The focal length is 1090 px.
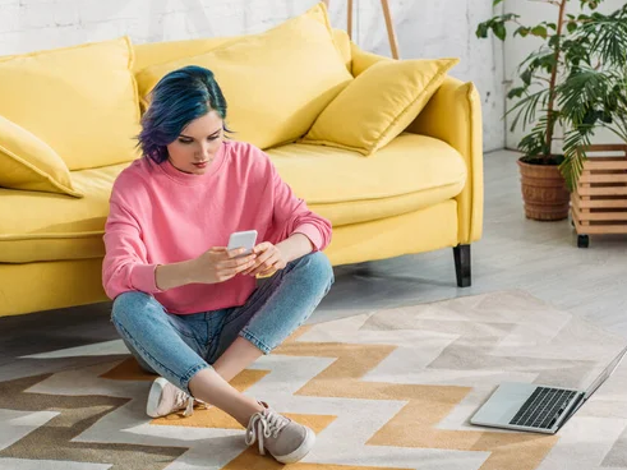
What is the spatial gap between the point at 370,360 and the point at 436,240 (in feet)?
2.08

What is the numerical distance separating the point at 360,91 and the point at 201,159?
1.02m

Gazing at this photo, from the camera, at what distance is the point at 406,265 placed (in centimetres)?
371

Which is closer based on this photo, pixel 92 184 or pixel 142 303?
pixel 142 303

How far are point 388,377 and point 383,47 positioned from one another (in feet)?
8.57

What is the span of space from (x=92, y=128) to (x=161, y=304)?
2.73 feet

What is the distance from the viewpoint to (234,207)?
270cm

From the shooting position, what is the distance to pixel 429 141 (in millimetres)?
3419

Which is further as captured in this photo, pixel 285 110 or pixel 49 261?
pixel 285 110

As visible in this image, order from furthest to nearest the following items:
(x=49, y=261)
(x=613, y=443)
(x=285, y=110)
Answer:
(x=285, y=110) > (x=49, y=261) > (x=613, y=443)

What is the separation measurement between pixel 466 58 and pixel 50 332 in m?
2.85

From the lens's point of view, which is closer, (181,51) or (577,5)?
(181,51)

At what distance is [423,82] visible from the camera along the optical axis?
134 inches

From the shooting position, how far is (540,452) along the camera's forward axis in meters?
2.28

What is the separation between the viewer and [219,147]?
2617 mm

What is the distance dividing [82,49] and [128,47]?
0.16 meters

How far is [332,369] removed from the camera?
9.16 feet

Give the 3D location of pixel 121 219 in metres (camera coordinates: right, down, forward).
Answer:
(-0.45, -0.04, 2.58)

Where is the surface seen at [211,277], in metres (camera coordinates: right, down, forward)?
(-0.23, 0.09, 2.41)

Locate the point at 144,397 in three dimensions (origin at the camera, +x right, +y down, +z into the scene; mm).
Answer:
(-411, 397, 2668)

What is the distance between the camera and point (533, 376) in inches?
107

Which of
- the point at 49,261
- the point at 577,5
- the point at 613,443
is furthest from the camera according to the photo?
the point at 577,5

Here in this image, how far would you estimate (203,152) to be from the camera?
254 cm
